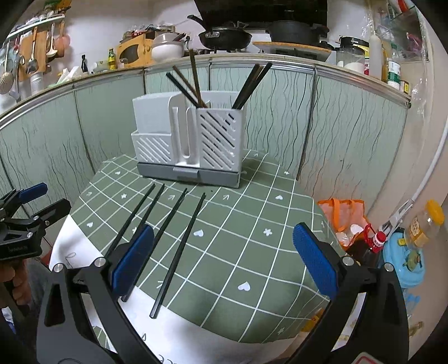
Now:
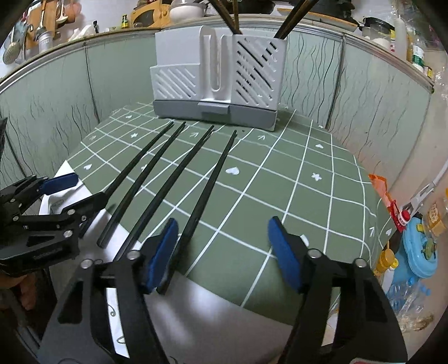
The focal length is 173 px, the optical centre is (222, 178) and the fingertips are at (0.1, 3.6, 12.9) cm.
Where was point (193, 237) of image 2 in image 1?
[171, 284]
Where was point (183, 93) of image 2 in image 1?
[160, 158]
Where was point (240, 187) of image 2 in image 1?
[203, 247]
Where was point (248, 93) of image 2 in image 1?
[213, 159]
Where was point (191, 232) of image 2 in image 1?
[169, 281]
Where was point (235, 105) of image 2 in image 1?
[203, 169]
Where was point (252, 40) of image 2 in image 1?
[213, 113]
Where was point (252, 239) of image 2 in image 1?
[209, 285]
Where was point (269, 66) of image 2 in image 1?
[229, 135]
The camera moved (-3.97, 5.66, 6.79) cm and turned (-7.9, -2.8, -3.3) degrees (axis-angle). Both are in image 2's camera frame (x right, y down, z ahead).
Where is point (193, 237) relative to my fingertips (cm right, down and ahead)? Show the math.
Same point in image 1: (171, 284)
Lens distortion: too large to triangulate
Estimated depth ~ 14.0 cm
Right of the camera ~ -2.4 cm
Down from the camera ~ 5.0 cm
From the fingertips = (right, down, depth) - fingertips = (-2.4, 5.0, 14.0) - (0.1, 3.6, 12.9) = (-2.5, 1.4, 1.1) cm
If I closed now, would that point be between the fingertips? maybe
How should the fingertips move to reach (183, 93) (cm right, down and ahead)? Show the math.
Same point in image 1: (160, 158)
Lens distortion: too large to triangulate
Estimated depth ~ 28.0 cm
Right of the camera ~ -7.0 cm
Down from the camera ~ -15.4 cm
From the fingertips = (right, down, depth) - fingertips = (-7.0, -15.4, 28.0) - (0.1, 3.6, 12.9) = (-7.1, -19.0, 15.1) cm
If I closed now, would that point be between the fingertips? no
